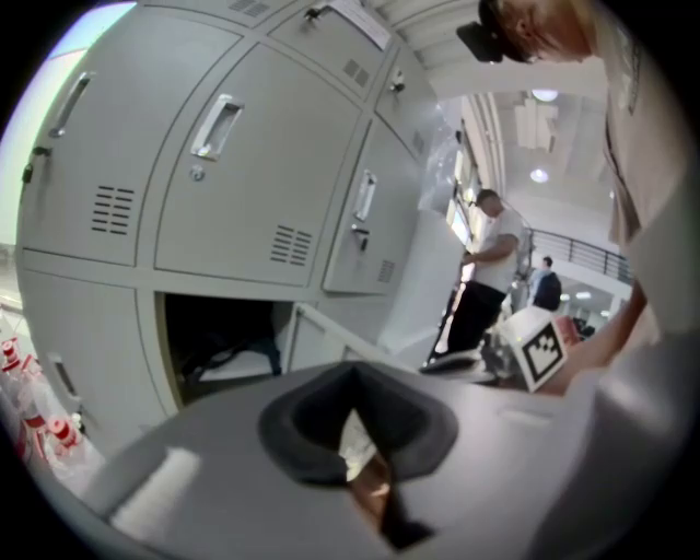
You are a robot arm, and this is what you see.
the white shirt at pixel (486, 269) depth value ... 41.6 inches
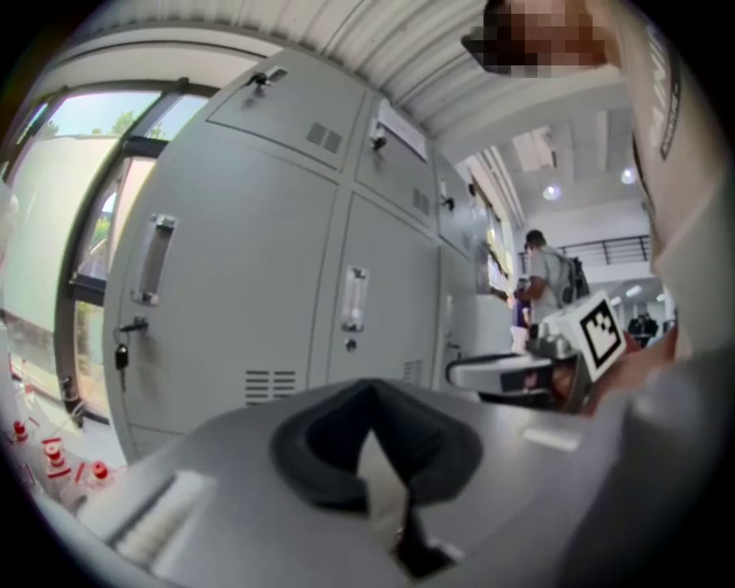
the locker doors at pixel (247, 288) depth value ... 7.6 inches
